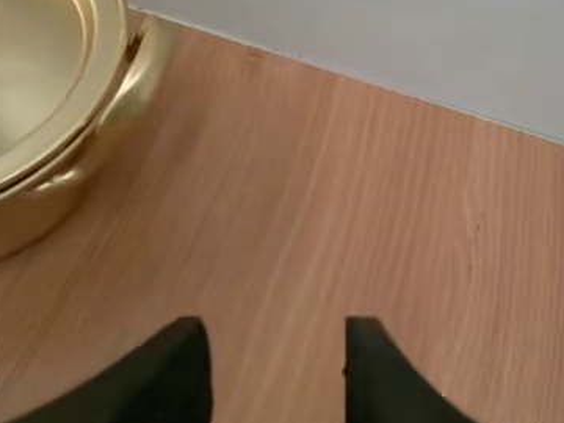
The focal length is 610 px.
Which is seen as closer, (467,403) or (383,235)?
(467,403)

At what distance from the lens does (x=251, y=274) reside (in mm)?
278

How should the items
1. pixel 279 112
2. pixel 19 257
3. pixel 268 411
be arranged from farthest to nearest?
pixel 279 112
pixel 19 257
pixel 268 411

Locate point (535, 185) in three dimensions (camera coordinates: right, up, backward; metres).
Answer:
(0.137, 0.014, -0.315)

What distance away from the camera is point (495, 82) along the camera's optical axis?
31.3cm

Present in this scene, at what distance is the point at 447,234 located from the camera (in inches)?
11.66

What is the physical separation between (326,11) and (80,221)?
6.31 inches

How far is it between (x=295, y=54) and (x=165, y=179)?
0.108 metres

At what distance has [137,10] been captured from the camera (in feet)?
1.165

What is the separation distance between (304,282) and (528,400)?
110 millimetres

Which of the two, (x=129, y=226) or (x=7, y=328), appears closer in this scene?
(x=7, y=328)

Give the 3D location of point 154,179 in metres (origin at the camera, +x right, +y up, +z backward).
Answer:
(-0.061, 0.016, -0.299)

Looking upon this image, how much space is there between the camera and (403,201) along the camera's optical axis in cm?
30.4

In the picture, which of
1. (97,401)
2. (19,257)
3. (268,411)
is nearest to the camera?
(97,401)

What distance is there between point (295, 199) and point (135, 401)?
8.60 inches

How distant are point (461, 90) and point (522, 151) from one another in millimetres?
49

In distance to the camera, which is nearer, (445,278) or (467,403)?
(467,403)

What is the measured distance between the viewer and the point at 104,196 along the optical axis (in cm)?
29.3

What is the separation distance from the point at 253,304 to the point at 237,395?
0.128 ft

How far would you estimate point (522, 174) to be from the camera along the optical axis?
318 mm

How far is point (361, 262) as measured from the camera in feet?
0.936

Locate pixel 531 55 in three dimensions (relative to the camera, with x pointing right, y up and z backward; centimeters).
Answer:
(12.6, 7.9, -29.2)

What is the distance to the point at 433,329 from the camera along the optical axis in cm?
27.1
